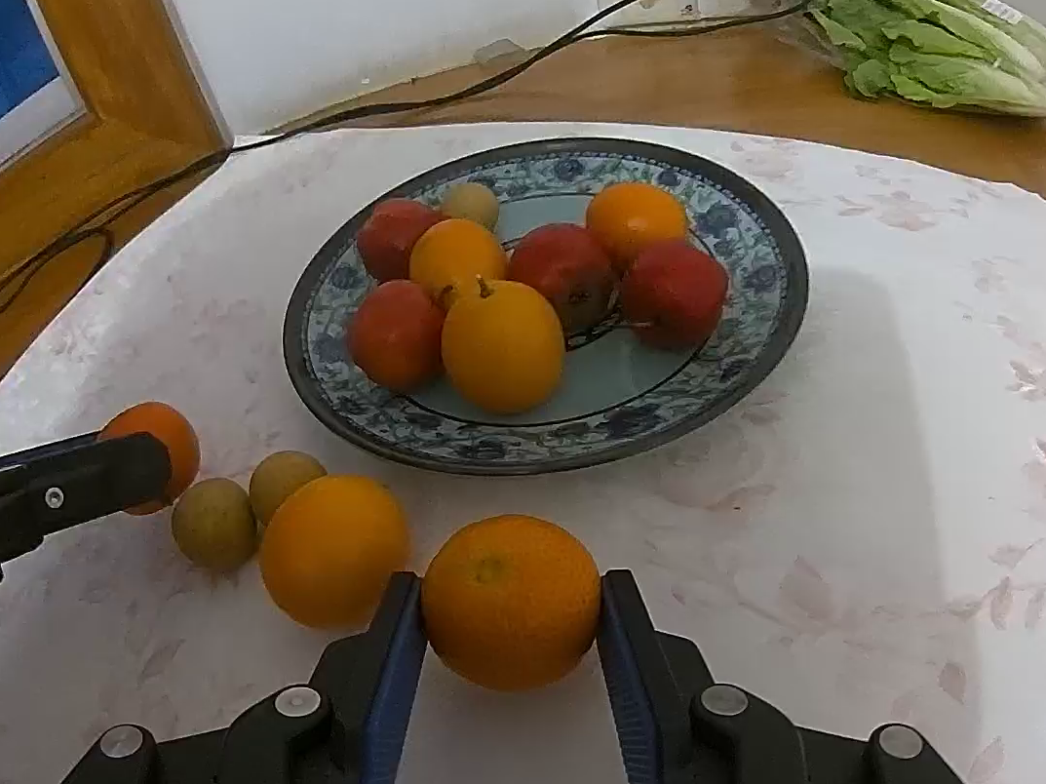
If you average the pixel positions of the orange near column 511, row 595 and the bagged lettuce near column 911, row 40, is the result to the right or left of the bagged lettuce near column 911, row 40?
left

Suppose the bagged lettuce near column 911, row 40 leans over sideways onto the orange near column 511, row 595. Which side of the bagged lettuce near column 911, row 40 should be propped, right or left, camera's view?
left

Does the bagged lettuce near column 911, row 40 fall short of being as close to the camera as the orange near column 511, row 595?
yes

